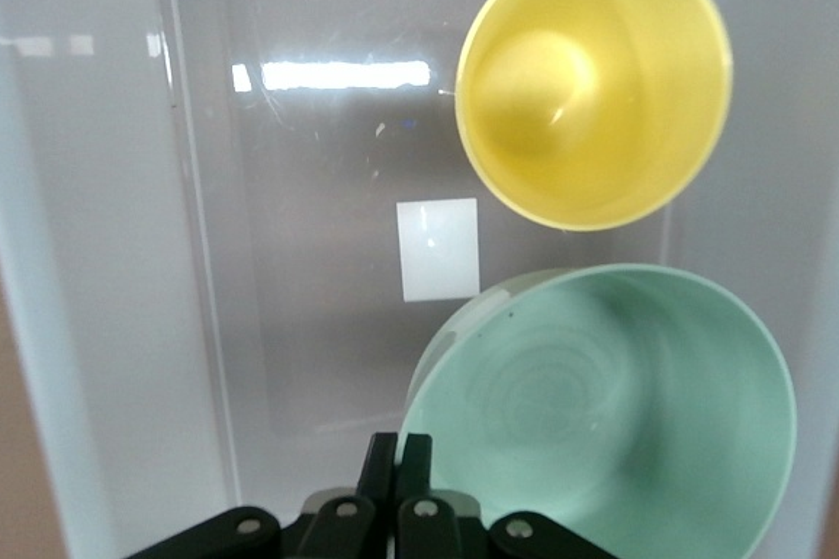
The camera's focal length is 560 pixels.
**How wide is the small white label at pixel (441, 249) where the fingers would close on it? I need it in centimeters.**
About 3.5 centimeters, judging by the image.

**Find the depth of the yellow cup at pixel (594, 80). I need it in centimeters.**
Its depth is about 23.1 centimeters.

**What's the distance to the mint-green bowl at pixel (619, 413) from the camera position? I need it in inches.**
The depth is 8.0 inches.

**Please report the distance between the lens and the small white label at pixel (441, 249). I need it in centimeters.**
The camera is 25.4 centimeters from the small white label at pixel (441, 249).

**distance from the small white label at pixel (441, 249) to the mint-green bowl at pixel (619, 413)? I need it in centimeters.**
Best guess: 10.2 centimeters.

